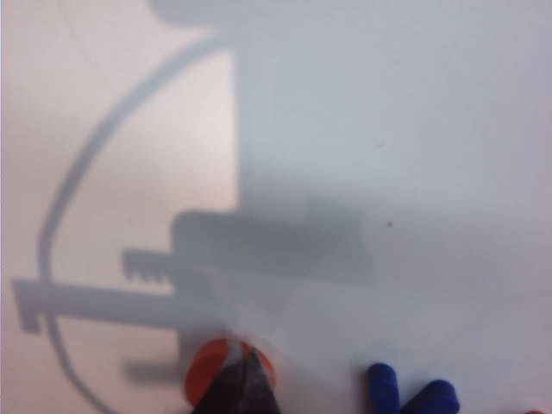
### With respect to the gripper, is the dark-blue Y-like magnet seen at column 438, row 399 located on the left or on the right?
With respect to the fingers, the dark-blue Y-like magnet seen at column 438, row 399 is located on the right.

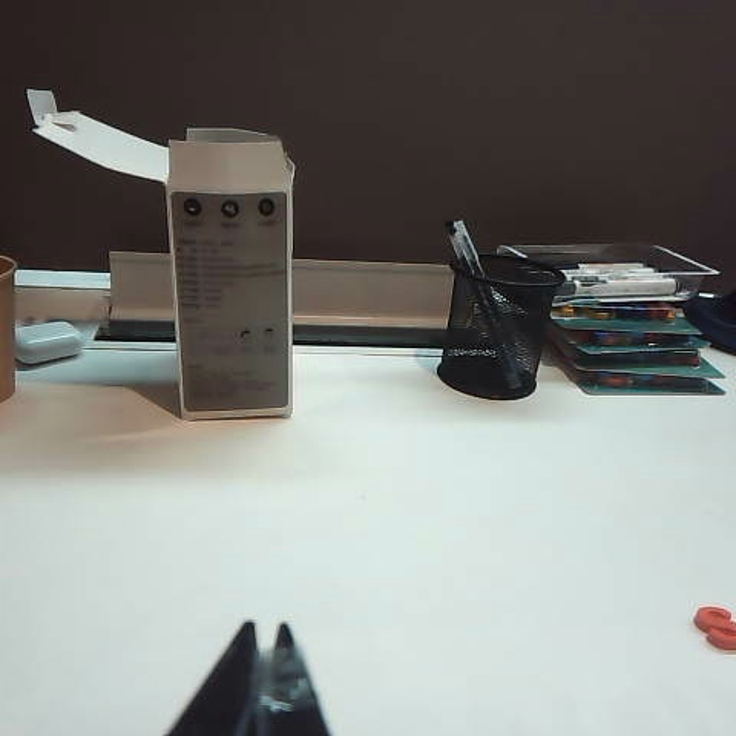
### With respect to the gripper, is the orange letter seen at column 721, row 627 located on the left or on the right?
With respect to the fingers, the orange letter seen at column 721, row 627 is located on the right.

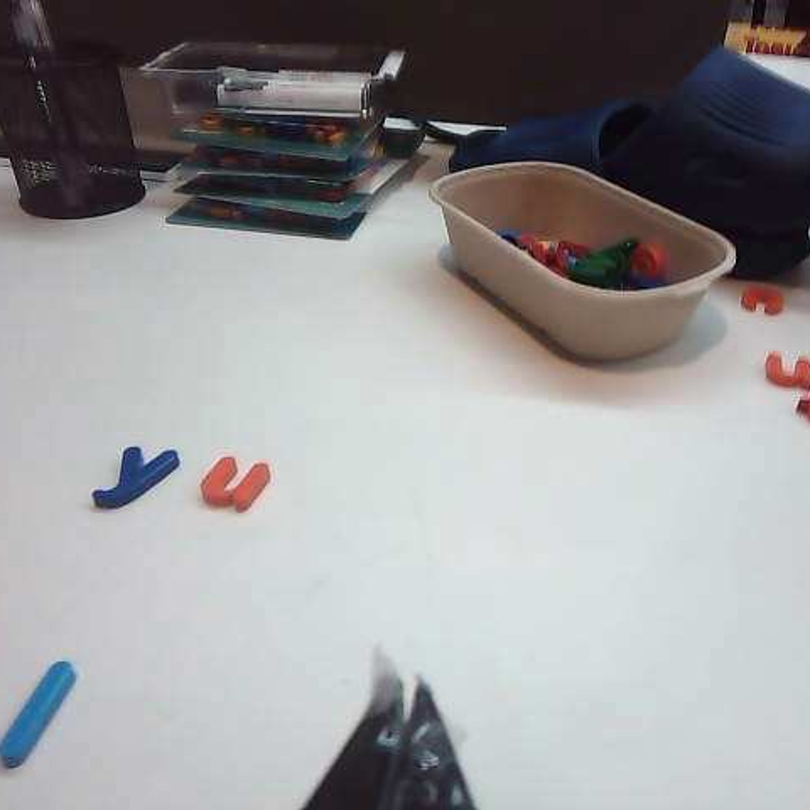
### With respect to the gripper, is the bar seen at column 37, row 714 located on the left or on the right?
With respect to the fingers, the bar seen at column 37, row 714 is located on the left.

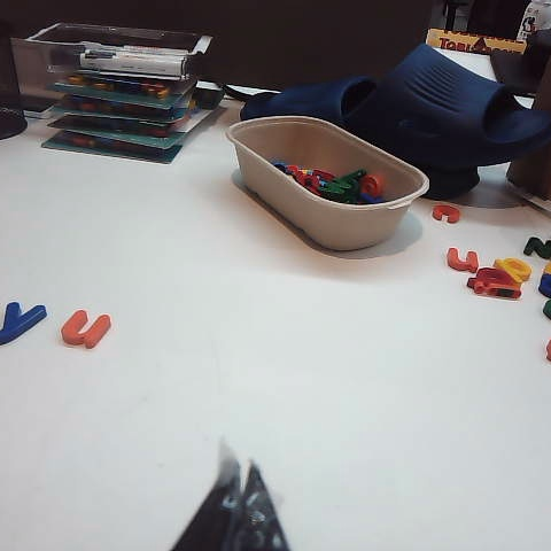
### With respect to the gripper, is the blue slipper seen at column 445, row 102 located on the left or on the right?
With respect to the fingers, the blue slipper seen at column 445, row 102 is located on the right.

